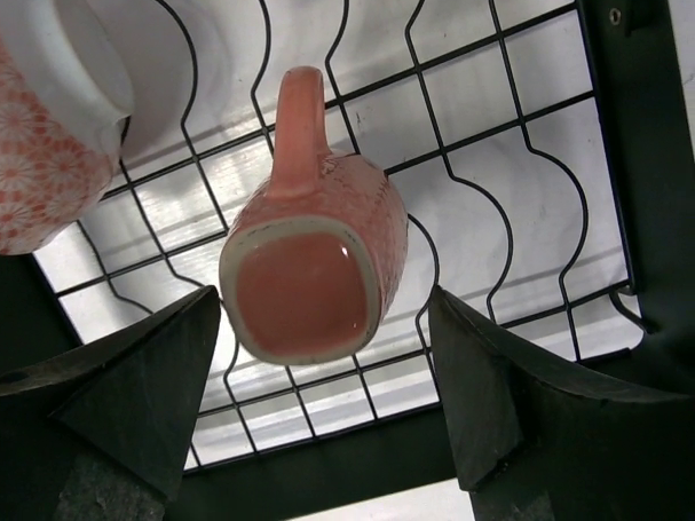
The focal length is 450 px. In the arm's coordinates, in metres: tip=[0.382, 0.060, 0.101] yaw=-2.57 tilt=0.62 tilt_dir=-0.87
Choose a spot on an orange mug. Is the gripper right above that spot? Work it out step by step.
Orange mug: pixel (310, 275)
Spot straight below the gripper: (321, 299)
Offset right in the image ~ 0.001 m
Offset up in the image ~ 0.017 m
Image right, in the arm's axes = (cos(yaw), sin(yaw)) = (cos(-2.57), sin(-2.57)) = (-0.841, -0.541)
Image up, in the arm's axes = (-sin(yaw), cos(yaw)) = (0.541, -0.841)
Move = offset right * image right + offset up * image up = 0.001 * (-0.841, -0.541) + 0.017 * (0.541, -0.841) = (0.008, -0.015) m
New position = tip + move = (0.382, 0.060) + (0.008, -0.015) = (0.390, 0.045) m
Distance to move = sqrt(0.008**2 + (-0.015)**2) = 0.017 m
Lined up (within 0.02 m)? 0.017 < 0.02, so yes
